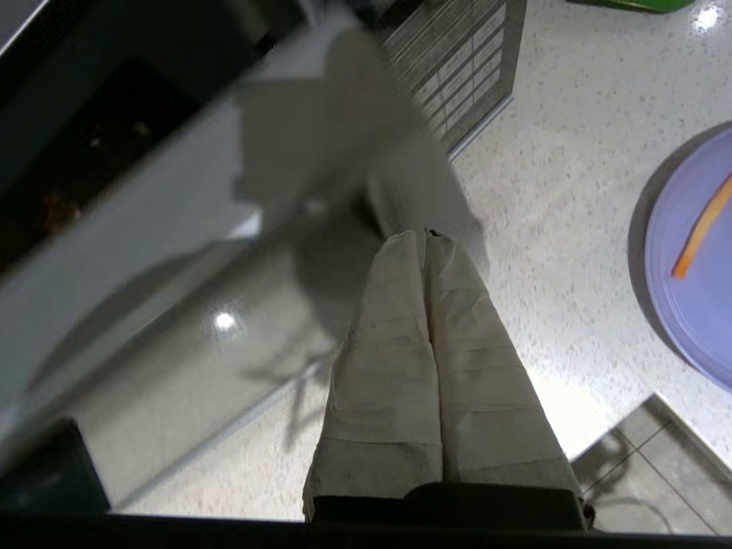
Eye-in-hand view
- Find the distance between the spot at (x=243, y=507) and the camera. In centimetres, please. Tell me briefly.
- The estimated depth of the spot at (x=243, y=507) from the camera is 39.4 cm.
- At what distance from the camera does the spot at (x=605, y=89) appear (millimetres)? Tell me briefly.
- The spot at (x=605, y=89) appears at a camera distance of 366 mm.
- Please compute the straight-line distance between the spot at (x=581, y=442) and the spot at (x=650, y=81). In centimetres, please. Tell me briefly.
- The spot at (x=581, y=442) and the spot at (x=650, y=81) are 27.0 cm apart.
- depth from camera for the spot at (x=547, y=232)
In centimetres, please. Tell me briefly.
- Along the camera's viewing axis, the spot at (x=547, y=232) is 36.5 cm out.
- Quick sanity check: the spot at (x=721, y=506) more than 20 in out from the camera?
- nope
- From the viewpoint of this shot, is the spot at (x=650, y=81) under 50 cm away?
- yep
